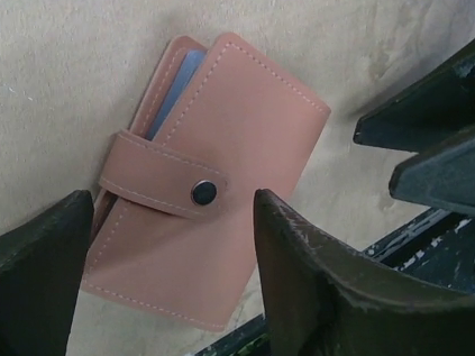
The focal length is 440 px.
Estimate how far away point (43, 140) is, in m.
0.15
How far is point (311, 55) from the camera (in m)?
0.20
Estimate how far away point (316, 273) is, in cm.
7.7
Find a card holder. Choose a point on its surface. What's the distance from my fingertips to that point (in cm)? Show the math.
Where the fingertips would meet: at (171, 199), depth ≈ 14.8 cm
Card holder: at (171, 254), depth ≈ 16.0 cm
Ahead = object depth - fingertip depth = 16.0 - 14.8 = 1.2 cm
Right of the fingertips ≈ -0.1 cm
Down from the fingertips ≈ 2.2 cm
Distance = √(ahead² + right² + down²) = √(1.2² + (-0.1)² + 2.2²) = 2.5 cm
